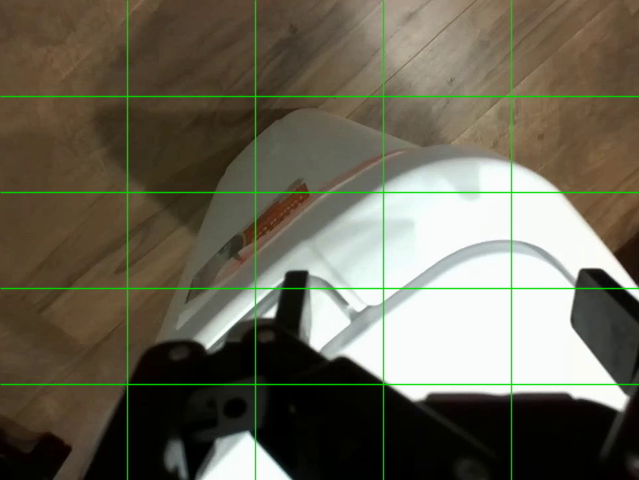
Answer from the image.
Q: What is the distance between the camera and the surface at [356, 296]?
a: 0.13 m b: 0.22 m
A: b
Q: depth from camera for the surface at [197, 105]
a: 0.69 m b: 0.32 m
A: a
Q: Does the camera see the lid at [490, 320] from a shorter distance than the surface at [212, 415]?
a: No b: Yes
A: a
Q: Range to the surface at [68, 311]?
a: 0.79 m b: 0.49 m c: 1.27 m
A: a
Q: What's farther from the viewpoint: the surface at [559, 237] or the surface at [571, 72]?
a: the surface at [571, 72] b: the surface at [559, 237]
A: a
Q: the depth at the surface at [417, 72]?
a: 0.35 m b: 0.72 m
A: b
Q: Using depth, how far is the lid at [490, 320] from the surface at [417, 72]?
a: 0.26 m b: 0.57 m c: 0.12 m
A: b
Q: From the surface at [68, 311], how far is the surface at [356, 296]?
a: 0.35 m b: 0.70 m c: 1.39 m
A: b
